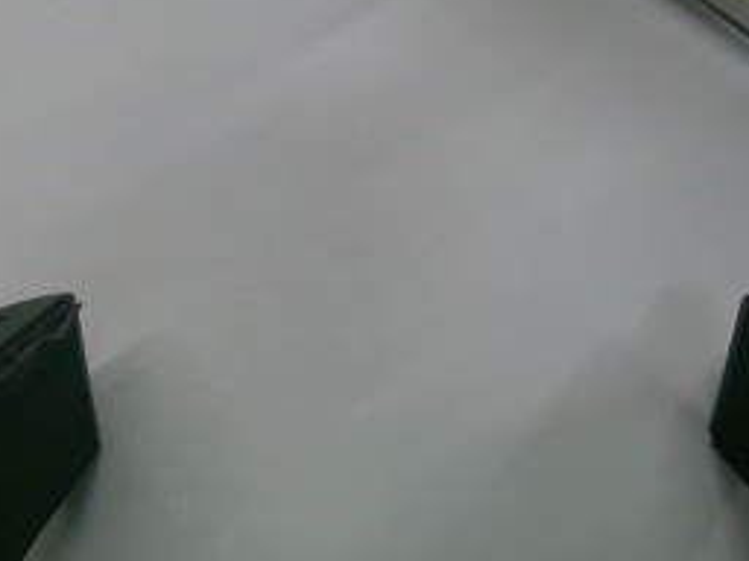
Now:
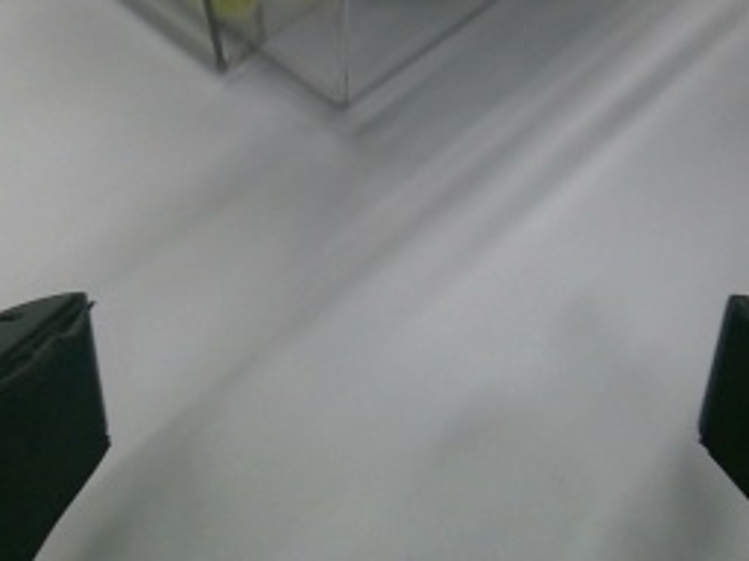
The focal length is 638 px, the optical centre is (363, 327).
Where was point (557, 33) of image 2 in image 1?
out of view
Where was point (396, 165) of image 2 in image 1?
out of view
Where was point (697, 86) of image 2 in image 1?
out of view
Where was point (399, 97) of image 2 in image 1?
out of view
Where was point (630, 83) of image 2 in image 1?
out of view
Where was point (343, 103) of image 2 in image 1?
out of view
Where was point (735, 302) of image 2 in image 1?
on the gripper
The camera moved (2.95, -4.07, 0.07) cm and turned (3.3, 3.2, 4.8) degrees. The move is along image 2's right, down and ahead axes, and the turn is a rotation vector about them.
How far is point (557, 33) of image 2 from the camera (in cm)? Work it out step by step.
Same point in image 1: out of view, so can't triangulate
Estimated depth ≈ 16.6 cm
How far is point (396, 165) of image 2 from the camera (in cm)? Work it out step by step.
Same point in image 1: out of view, so can't triangulate
Estimated depth ≈ 14.5 cm
